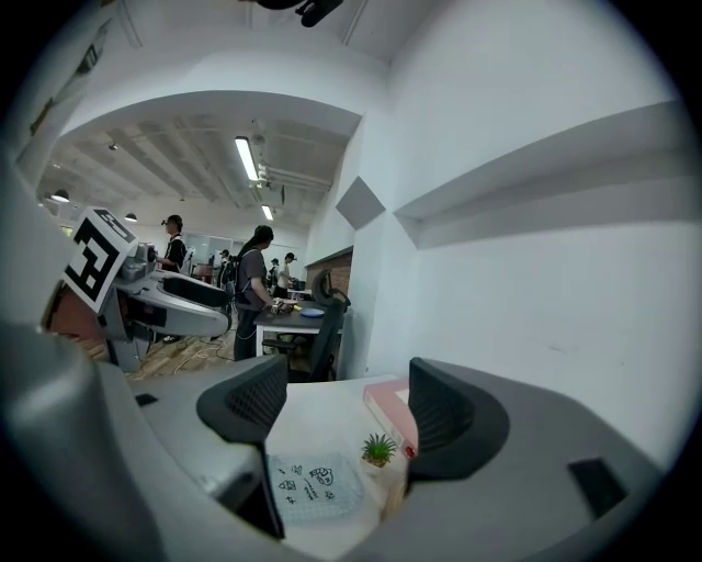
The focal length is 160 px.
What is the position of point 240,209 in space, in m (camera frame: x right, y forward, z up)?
(-3.139, 4.018, 1.955)

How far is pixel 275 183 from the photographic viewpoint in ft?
9.795

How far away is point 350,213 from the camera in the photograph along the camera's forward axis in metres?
0.981

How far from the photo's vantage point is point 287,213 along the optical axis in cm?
436.4

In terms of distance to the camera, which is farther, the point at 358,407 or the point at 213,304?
the point at 358,407

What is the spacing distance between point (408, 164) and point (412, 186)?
135 mm

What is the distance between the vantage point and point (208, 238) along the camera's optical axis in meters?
3.858

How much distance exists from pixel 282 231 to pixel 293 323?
3.797 metres

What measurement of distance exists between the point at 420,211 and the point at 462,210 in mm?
177

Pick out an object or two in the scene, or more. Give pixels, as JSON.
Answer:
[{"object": "pouch", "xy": [309, 484]}]

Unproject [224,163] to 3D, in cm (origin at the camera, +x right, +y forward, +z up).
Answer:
(-272.4, 261.3, 246.9)

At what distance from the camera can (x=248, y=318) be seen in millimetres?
1398

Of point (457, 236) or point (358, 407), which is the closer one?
point (358, 407)

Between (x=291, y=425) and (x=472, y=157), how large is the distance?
2.813ft

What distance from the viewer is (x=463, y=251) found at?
526 millimetres

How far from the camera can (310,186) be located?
114.45 inches

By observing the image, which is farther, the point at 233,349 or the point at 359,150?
the point at 233,349

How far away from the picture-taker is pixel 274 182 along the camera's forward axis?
282.7 centimetres
